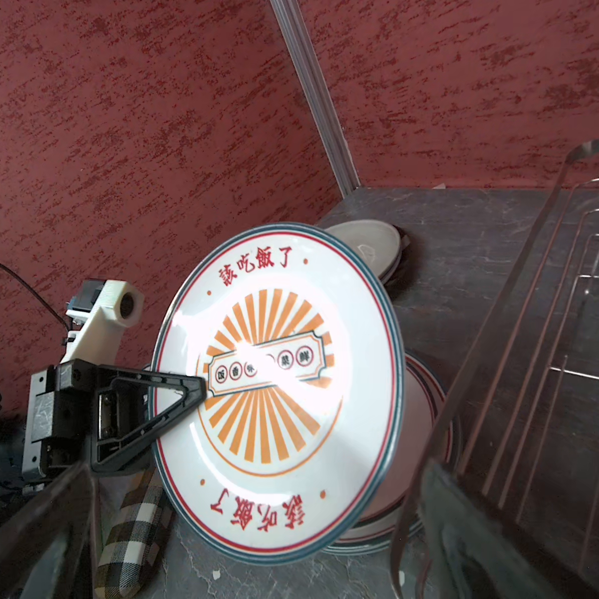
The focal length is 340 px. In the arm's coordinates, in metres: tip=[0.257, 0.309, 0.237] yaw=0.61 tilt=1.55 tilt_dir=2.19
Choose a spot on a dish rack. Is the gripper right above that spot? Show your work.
Dish rack: at (592, 398)
Going straight down, the gripper lands: below the picture
Offset right in the picture ≈ 0.188 m
Offset up in the picture ≈ 0.132 m
Picture right, in the arm's axes = (cos(yaw), sin(yaw)) = (cos(0.61), sin(0.61)) = (0.820, 0.573)
Picture up, in the arm's axes = (-sin(yaw), cos(yaw)) = (-0.573, 0.820)
Move = offset right · picture right + offset up · picture up = 0.188 · (0.820, 0.573) + 0.132 · (-0.573, 0.820) = (0.079, 0.216) m
Target = tip + move = (0.257, 0.309) + (0.079, 0.216) = (0.336, 0.525) m
Length of the move = √(0.079² + 0.216²) = 0.230 m
Lined up (within 0.02 m)? 0.230 ≥ 0.02, so no
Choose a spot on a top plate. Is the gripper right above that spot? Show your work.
Top plate: at (282, 323)
Going straight down, the gripper lands: below the picture
Offset right in the picture ≈ 0.007 m
Offset up in the picture ≈ 0.116 m
Picture right, in the arm's axes = (cos(yaw), sin(yaw)) = (cos(0.61), sin(0.61)) = (0.820, 0.573)
Picture up, in the arm's axes = (-sin(yaw), cos(yaw)) = (-0.573, 0.820)
Move = offset right · picture right + offset up · picture up = 0.007 · (0.820, 0.573) + 0.116 · (-0.573, 0.820) = (-0.061, 0.099) m
Target = tip + move = (0.257, 0.309) + (-0.061, 0.099) = (0.196, 0.408) m
Length of the move = √((-0.061)² + 0.099²) = 0.116 m
Lined up (within 0.02 m)? 0.116 ≥ 0.02, so no
